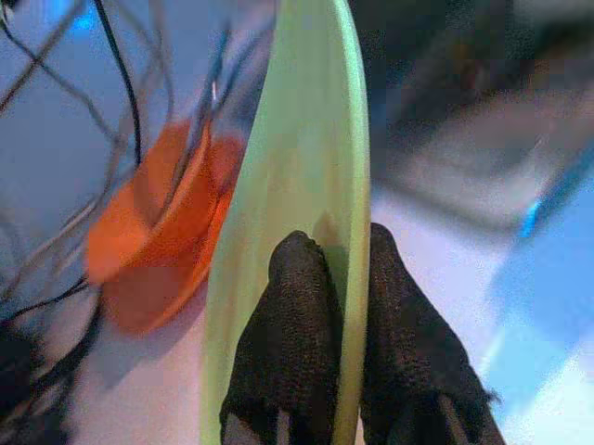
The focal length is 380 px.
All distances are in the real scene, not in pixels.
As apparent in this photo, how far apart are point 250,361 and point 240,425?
1.0cm

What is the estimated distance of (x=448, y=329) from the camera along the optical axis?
0.063 m

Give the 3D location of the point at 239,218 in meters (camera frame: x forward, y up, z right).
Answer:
(0.201, 0.003, -0.032)

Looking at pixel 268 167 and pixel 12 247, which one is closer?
pixel 268 167

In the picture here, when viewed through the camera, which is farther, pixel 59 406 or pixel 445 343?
pixel 59 406

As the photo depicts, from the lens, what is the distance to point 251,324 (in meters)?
0.068

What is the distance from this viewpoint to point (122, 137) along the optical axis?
0.491m

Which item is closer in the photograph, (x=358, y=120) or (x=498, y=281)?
(x=358, y=120)

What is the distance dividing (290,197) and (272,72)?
0.211 ft

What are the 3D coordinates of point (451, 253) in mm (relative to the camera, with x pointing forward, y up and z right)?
(194, -15, 79)

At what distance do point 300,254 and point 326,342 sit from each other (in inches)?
0.81

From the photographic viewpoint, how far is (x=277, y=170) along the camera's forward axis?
0.154 metres

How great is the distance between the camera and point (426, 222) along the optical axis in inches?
8.45

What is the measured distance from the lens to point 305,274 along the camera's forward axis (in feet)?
0.235

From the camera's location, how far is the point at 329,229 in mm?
94

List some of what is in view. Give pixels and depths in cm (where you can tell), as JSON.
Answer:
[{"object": "light green plate", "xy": [297, 167], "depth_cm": 13.3}, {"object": "orange dish", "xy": [153, 232]}]

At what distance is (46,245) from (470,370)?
1.945 feet

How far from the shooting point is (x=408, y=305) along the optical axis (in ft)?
0.211
